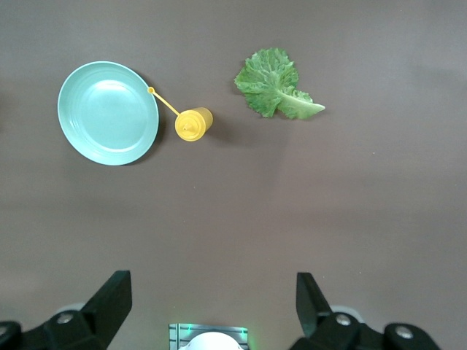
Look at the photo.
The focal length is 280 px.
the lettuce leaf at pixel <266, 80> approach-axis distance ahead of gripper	39.2 cm.
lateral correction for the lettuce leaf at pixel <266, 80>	Right.
